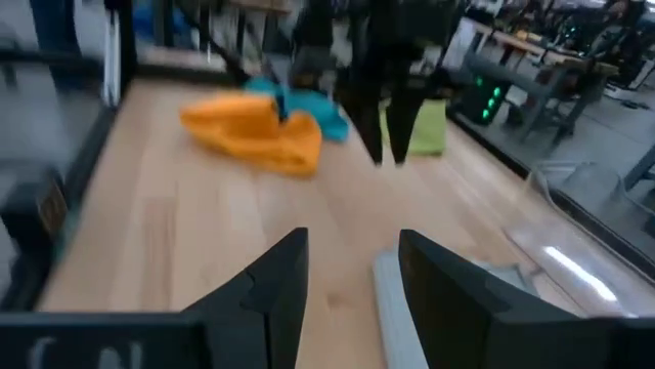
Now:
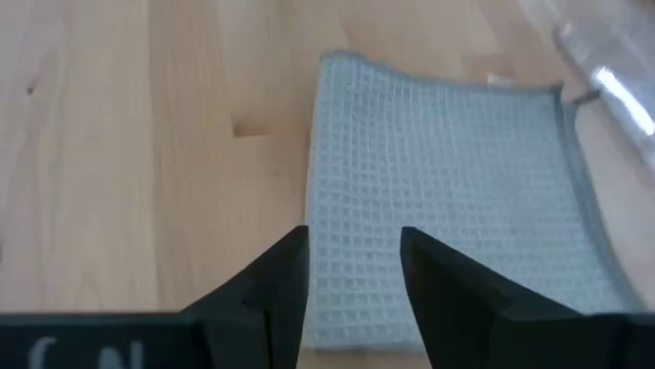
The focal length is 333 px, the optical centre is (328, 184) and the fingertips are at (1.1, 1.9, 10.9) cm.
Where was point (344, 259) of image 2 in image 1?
out of view
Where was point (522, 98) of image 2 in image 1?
[498, 271]
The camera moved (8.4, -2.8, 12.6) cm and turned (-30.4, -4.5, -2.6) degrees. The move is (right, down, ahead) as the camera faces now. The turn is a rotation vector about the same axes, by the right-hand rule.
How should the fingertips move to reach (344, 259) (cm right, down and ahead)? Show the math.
Same point in image 1: out of view, so can't triangulate
Depth: about 18.0 cm
Right of the camera = (x - centre x) * depth / focal length = (344 - 328) * 18.0 / 333 = 0.9 cm
Down from the camera = (y - centre y) * depth / focal length = (259 - 184) * 18.0 / 333 = 4.1 cm
From the fingertips = (right, down, depth) - fingertips = (0.9, 4.1, 18.0) - (1.1, 1.9, 10.9) = (-0.2, 2.2, 7.1) cm
Between the fingers? no
